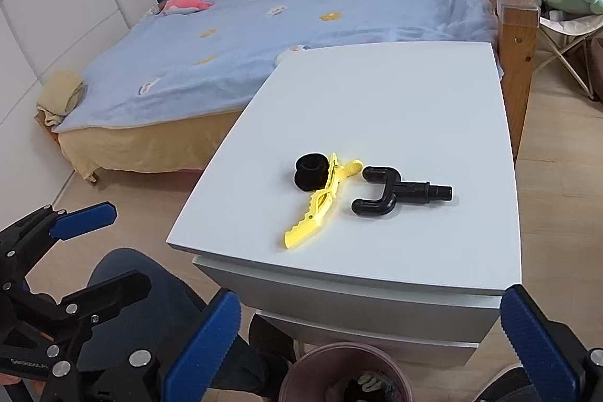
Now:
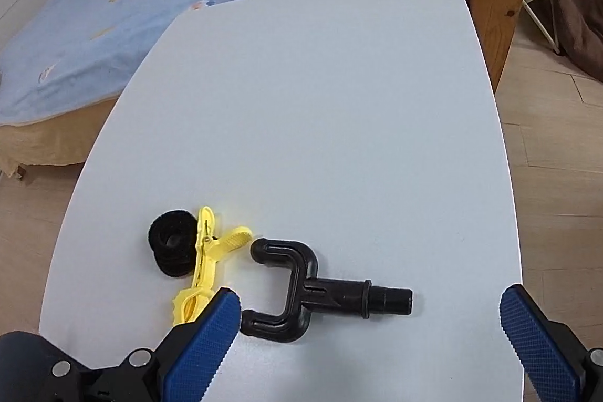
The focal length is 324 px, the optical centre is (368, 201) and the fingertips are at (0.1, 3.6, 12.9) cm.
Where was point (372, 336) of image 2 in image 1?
[429, 215]
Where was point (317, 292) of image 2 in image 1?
[401, 187]
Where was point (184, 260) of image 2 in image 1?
[319, 178]
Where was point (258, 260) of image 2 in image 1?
[366, 178]
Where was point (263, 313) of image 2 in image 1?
[368, 200]
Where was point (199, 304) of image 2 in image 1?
[328, 198]
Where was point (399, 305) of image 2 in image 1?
[444, 194]
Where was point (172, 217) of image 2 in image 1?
[311, 156]
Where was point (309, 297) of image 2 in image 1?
[397, 189]
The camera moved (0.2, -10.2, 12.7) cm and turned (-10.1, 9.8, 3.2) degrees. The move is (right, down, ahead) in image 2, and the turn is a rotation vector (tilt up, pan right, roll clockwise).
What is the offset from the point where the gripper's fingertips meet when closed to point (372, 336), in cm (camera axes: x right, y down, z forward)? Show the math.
Match in image 1: (429, 215)
Lens distortion: small
Corrected for the turn = (429, 215) rotated by (10.1, -9.8, -3.2) degrees = (372, 156)
Shift in y = 156 - 336 = -180 px
Pixels from centre = 156 - 201 = -45 px
Depth = (focal length * move down - pixels from centre * move ahead) / shift = (324 * (-10.2) - (-45) * 12.7) / (-180) = (-3304.8 - (-571.5)) / (-180) = -2733.3 / (-180) = 15.2 cm
Right of the camera ~ 0.2 cm
Down from the camera ~ 6.7 cm
From the fingertips = (right, down, depth) - fingertips = (0.2, 6.7, 15.2) - (0.1, 3.6, 12.9) = (0.1, 3.1, 2.3) cm
Between the fingers? no
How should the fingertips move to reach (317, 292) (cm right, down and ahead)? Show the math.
Match in image 1: (401, 187)
Lens distortion: small
Corrected for the turn = (401, 187) rotated by (10.1, -9.8, -3.2) degrees = (343, 128)
Shift in y = 128 - 292 = -164 px
Pixels from centre = 128 - 201 = -73 px
Depth = (focal length * move down - pixels from centre * move ahead) / shift = (324 * (-10.2) - (-73) * 12.7) / (-164) = (-3304.8 - (-927.1)) / (-164) = -2377.7 / (-164) = 14.5 cm
Right of the camera ~ -2.4 cm
Down from the camera ~ 4.2 cm
From the fingertips = (right, down, depth) - fingertips = (-2.4, 4.2, 14.5) - (0.1, 3.6, 12.9) = (-2.5, 0.6, 1.6) cm
Between the fingers? maybe
